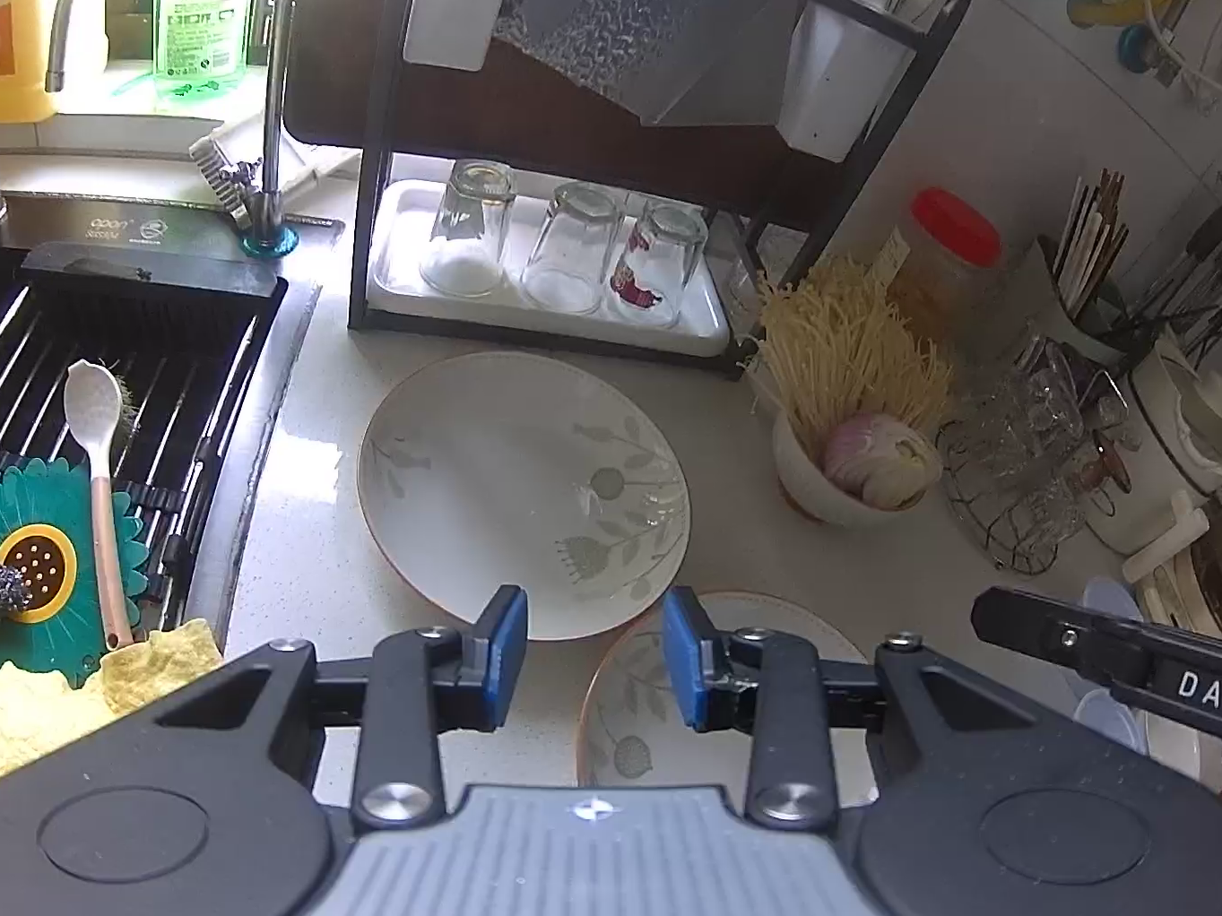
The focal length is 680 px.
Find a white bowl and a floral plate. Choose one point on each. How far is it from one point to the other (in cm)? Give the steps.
White bowl: pixel (804, 484), depth ≈ 40.4 cm
Floral plate: pixel (500, 468), depth ≈ 39.5 cm
Gap across the image ≈ 18.6 cm
Depth gap = 40.4 - 39.5 = 0.9 cm
Straight-line distance = sqrt(gap across the image^2 + depth gap^2) = sqrt(18.6^2 + 0.9^2) = 18.6 cm
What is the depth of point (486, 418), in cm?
40.0
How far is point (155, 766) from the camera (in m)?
0.056
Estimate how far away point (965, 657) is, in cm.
42.0
